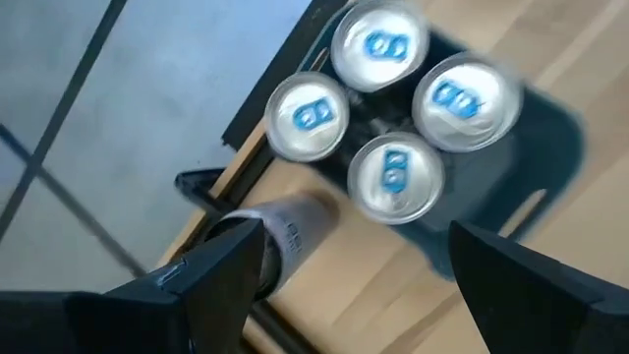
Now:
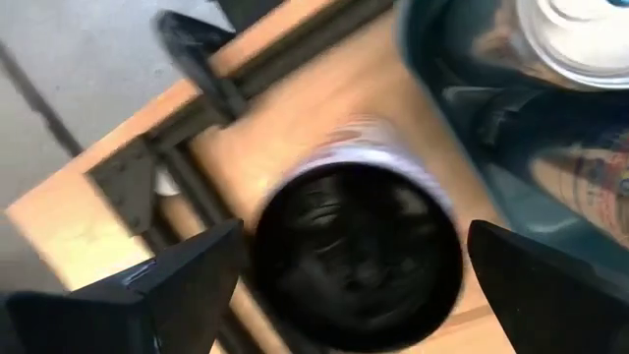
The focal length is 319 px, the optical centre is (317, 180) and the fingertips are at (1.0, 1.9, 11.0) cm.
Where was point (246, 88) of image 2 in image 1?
[232, 199]
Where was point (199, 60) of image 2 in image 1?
[200, 194]
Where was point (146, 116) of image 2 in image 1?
[181, 237]
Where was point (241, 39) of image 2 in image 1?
[224, 172]
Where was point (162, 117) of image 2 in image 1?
[189, 235]
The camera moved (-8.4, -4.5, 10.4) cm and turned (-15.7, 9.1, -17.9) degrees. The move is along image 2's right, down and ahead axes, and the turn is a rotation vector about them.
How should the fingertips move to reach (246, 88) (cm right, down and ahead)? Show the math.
Match in image 1: (232, 199)
Lens distortion: small
Without the rotation = (232, 199) rotated by (15.7, -9.1, 17.9) degrees = (184, 72)
Shift in x = 184 − 246 = -62 px
Pixels from centre = 184 − 317 = -133 px
Depth = (focal length × move right − pixels from centre × move ahead) / shift = (319 × (-8.4) − (-133) × 10.4) / (-62) = (-2679.6 − (-1383.2)) / (-62) = -1296.4 / (-62) = 20.9 cm
Right of the camera = (x − centre x) × depth / focal length = (246 − 317) × 20.9 / 319 = -4.7 cm
Down from the camera = (y − centre y) × depth / focal length = (88 − 180) × 20.9 / 319 = -6.0 cm
Offset = (right, down, depth) − fingertips = (-4.7, -6.0, 20.9) − (1.0, 1.9, 11.0) = (-5.7, -7.9, 9.9) cm
Between the fingers? no
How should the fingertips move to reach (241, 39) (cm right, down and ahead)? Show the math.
Match in image 1: (224, 172)
Lens distortion: small
Without the rotation = (224, 172) rotated by (15.7, -9.1, 17.9) degrees = (181, 38)
Shift in x = 181 − 241 = -60 px
Pixels from centre = 181 − 317 = -136 px
Depth = (focal length × move right − pixels from centre × move ahead) / shift = (319 × (-8.4) − (-136) × 10.4) / (-60) = (-2679.6 − (-1414.4)) / (-60) = -1265.2 / (-60) = 21.1 cm
Right of the camera = (x − centre x) × depth / focal length = (241 − 317) × 21.1 / 319 = -5.0 cm
Down from the camera = (y − centre y) × depth / focal length = (39 − 180) × 21.1 / 319 = -9.3 cm
Offset = (right, down, depth) − fingertips = (-5.0, -9.3, 21.1) − (1.0, 1.9, 11.0) = (-6.0, -11.2, 10.1) cm
Between the fingers? no
